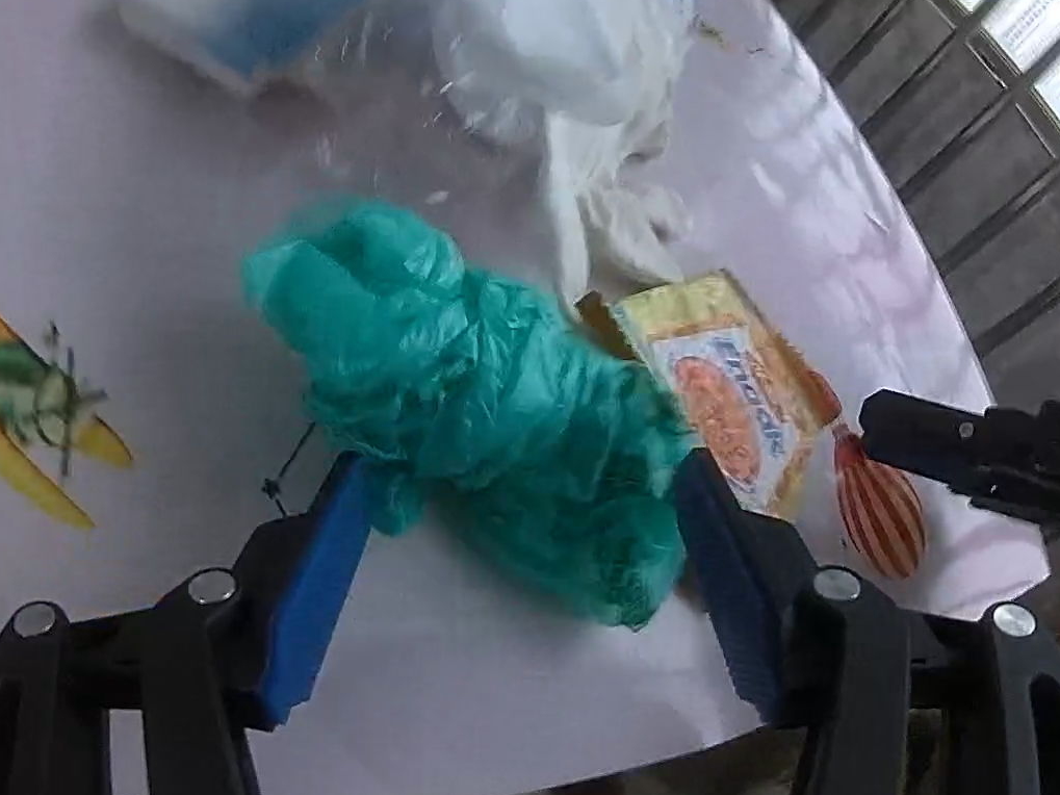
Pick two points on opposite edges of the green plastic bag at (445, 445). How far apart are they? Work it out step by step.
Physical size ~ 6.0 cm
Edges: (392, 532), (539, 291)
Size in pixels = sqrt((539 - 392)**2 + (532 - 291)**2) = 282 px
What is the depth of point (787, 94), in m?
0.41
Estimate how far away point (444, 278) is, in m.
0.12
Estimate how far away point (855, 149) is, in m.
0.41
